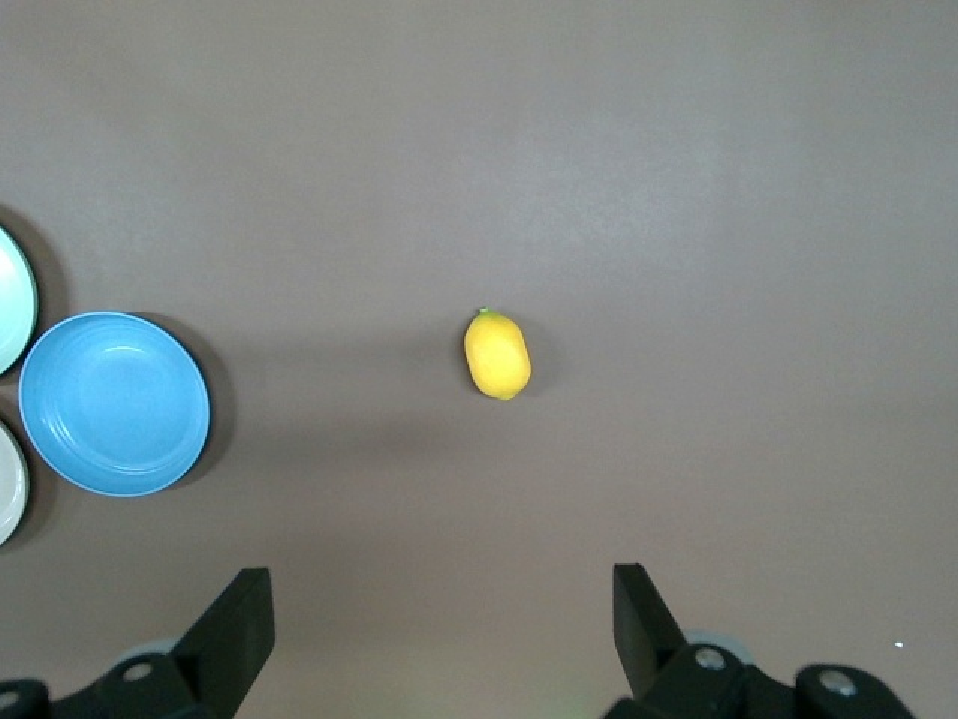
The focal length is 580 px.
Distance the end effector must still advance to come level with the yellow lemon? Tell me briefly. 386 mm forward.
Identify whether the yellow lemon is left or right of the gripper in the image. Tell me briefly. Going by the photo, right.
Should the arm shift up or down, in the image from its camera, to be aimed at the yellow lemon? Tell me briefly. Head up to aim at the yellow lemon.
